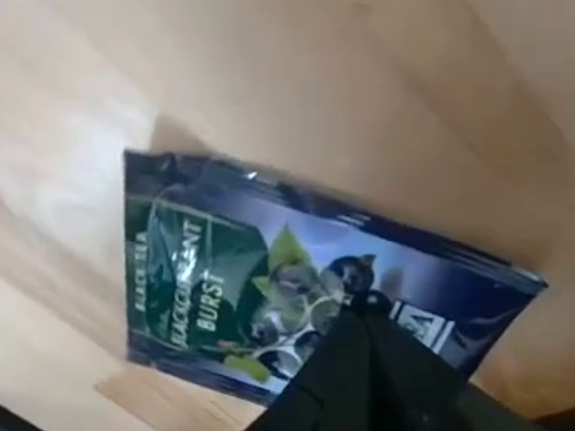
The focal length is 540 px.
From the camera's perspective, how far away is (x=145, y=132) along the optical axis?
0.341 ft

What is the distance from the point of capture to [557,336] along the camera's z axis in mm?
110

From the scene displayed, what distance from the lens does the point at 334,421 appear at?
6.1 centimetres

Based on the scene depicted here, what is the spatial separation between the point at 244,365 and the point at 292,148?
55 millimetres

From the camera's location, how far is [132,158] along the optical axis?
10.8 centimetres

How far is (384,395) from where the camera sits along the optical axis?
0.256 ft

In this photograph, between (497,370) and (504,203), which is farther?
(497,370)

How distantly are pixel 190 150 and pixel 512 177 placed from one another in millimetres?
59

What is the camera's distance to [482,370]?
0.396 ft

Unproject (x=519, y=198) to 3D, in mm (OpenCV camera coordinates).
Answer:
(41, -3, 94)

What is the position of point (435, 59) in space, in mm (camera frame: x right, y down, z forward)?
(23, -24, 84)

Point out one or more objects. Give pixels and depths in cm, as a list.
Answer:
- dark sachet [289, 290]: 11.0 cm

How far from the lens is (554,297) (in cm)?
10.4

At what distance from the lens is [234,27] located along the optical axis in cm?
8.9

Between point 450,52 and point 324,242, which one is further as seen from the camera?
point 324,242

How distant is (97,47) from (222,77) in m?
0.02

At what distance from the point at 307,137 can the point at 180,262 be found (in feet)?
0.13
